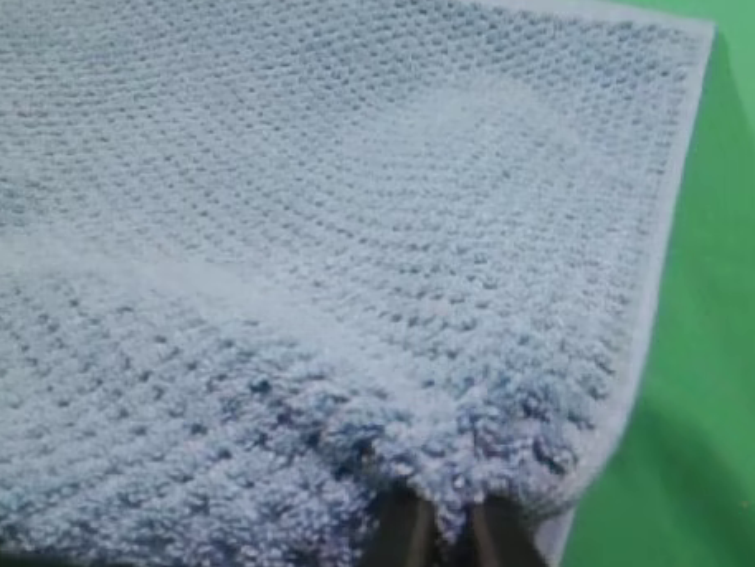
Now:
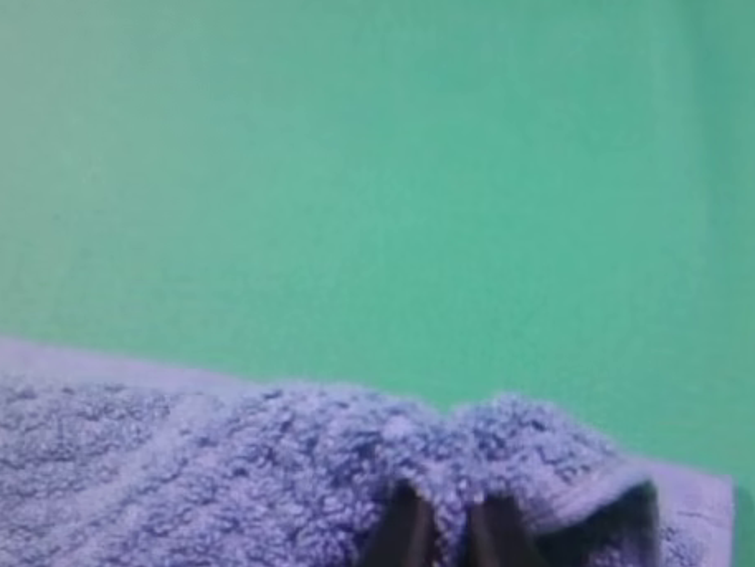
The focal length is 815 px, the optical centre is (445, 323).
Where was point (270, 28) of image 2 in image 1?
out of view
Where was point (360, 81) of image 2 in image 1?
out of view
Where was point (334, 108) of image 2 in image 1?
out of view
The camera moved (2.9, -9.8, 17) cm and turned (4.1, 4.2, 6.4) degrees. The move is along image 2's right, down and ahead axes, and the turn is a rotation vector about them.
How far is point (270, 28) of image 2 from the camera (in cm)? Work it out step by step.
In image 1: out of view, so can't triangulate
Depth by eye ≈ 26.7 cm
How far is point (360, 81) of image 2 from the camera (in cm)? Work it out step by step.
In image 1: out of view, so can't triangulate
Depth by eye ≈ 25.7 cm
